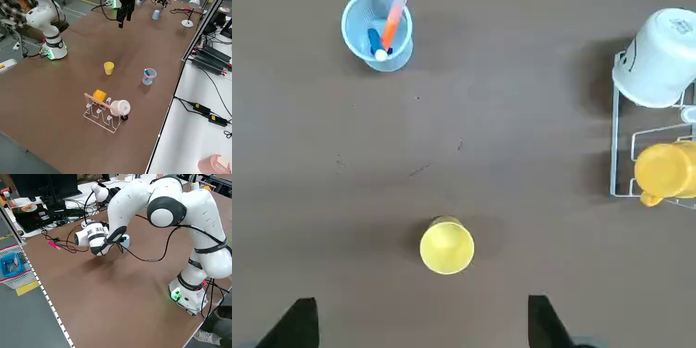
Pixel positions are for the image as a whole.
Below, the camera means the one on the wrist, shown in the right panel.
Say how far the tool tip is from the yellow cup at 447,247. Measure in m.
0.382 m

